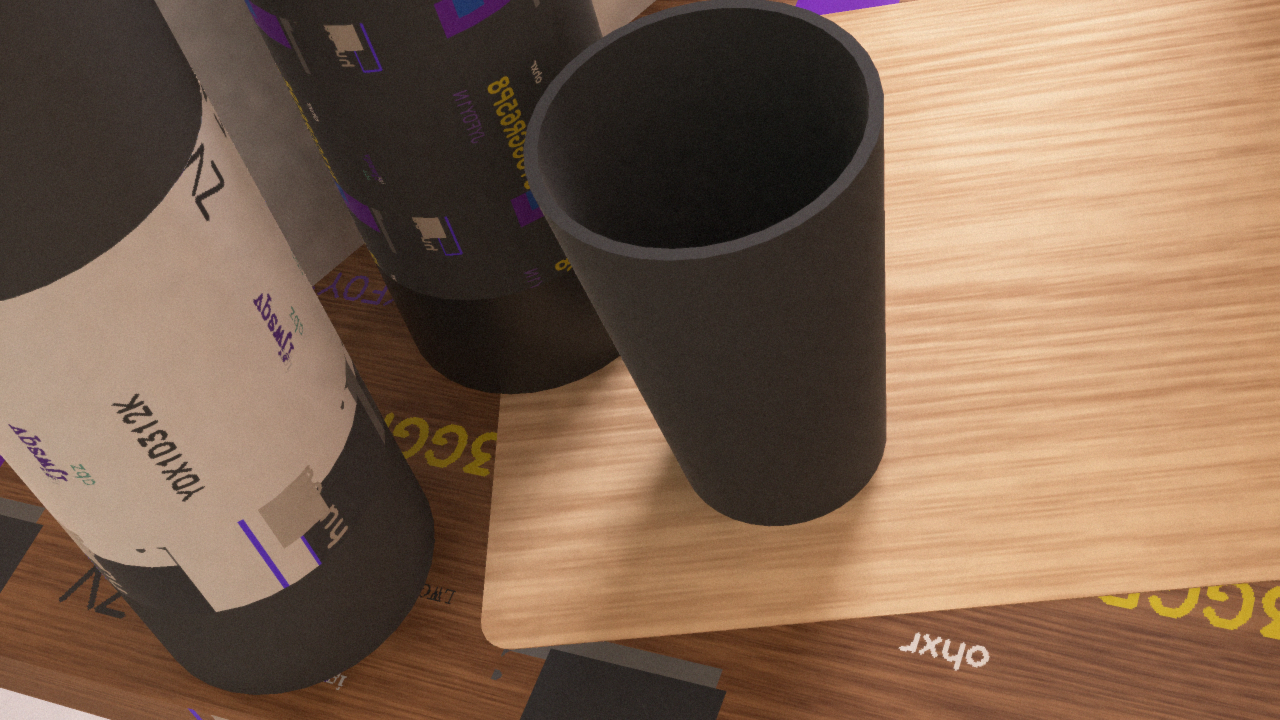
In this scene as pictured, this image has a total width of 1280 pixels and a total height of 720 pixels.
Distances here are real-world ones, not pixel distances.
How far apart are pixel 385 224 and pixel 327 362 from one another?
0.054m

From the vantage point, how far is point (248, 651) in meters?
0.421

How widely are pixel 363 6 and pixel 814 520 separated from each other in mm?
163

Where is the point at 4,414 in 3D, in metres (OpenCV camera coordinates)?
(-0.125, 0.011, 0.351)

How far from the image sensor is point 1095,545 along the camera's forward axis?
414 mm

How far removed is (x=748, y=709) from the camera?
0.407 m

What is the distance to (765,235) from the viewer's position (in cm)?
34.2

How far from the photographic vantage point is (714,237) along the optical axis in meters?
0.433

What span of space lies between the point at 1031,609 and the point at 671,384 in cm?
10.0

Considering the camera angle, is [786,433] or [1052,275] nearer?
[786,433]

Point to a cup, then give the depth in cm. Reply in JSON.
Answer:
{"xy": [756, 309], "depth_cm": 35.8}

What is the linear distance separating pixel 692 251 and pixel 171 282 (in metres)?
0.100

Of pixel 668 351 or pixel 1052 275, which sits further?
pixel 1052 275

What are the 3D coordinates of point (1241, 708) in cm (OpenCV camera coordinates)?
(12.9, 7.5, 38.2)

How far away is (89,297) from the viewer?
1.077 ft

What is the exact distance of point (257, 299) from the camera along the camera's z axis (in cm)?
36.2

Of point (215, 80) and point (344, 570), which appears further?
point (215, 80)

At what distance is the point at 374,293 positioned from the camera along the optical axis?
0.515 meters
